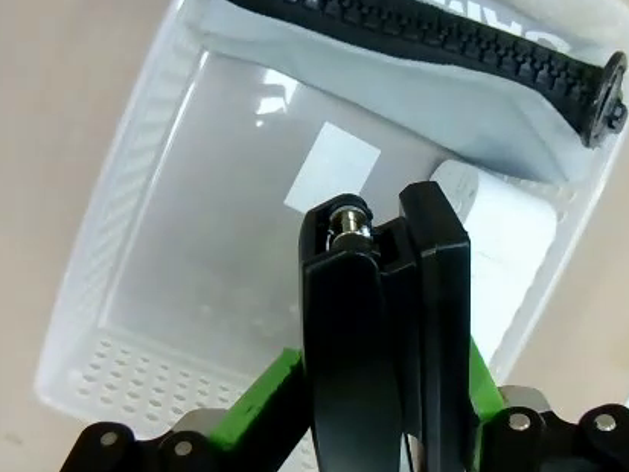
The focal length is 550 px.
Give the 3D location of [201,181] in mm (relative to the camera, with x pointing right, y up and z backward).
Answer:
(-60, 28, -289)

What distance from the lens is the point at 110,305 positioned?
299 millimetres

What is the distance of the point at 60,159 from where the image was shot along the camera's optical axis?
0.277 meters

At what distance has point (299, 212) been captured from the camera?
0.300 metres

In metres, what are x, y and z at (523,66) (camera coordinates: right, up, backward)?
(0.080, 0.064, -0.195)

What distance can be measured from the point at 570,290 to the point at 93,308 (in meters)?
0.294

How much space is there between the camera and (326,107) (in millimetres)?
286

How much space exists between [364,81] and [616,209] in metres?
0.205

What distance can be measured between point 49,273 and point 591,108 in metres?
0.287

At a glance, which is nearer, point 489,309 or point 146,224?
point 489,309

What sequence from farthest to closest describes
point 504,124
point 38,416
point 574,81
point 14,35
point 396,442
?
point 38,416, point 14,35, point 504,124, point 574,81, point 396,442

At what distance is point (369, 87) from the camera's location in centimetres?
24.6

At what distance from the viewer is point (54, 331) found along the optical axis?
0.226 metres

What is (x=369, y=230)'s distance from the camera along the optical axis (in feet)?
0.388

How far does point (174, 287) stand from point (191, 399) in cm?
6.3

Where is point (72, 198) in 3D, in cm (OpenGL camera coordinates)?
(-13.2, 1.9, -28.3)

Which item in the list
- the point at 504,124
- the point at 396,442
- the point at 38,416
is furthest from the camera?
the point at 38,416

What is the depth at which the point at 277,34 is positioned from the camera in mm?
198

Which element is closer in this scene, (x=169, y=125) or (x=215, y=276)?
(x=169, y=125)

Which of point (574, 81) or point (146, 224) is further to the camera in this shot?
point (146, 224)

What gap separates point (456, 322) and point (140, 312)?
231mm

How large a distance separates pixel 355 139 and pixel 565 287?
0.173 m

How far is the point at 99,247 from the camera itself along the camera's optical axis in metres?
0.247
